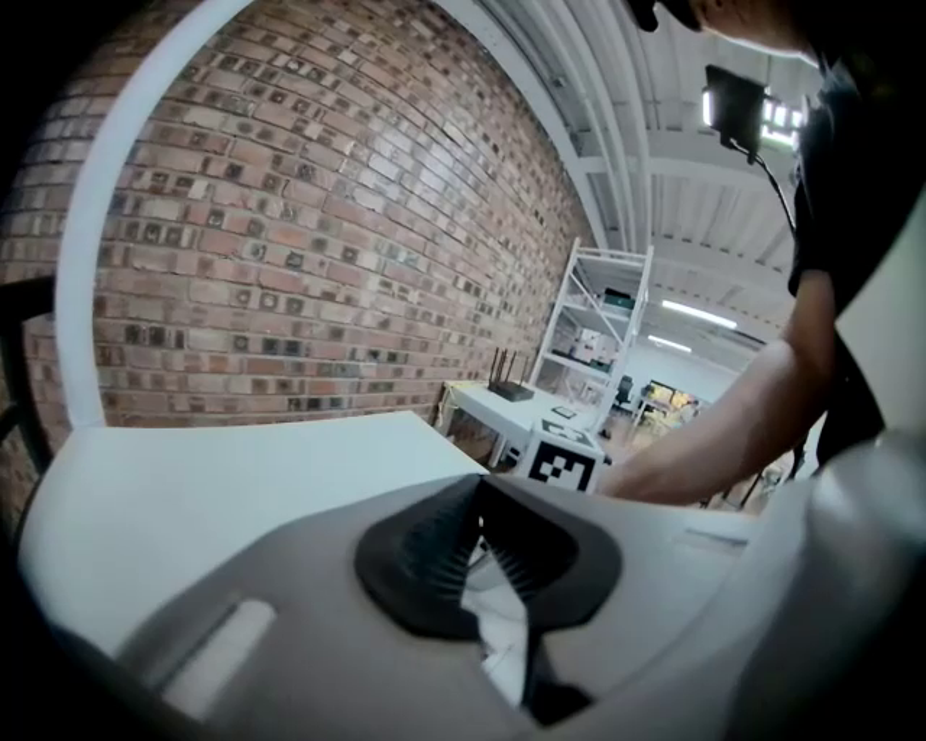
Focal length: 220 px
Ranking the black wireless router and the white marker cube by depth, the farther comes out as the black wireless router.
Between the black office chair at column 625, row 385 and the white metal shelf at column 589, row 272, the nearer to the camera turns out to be the white metal shelf.
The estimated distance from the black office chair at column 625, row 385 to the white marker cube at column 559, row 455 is 5.314 m.
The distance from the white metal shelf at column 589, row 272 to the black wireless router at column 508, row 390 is 1.422 m.
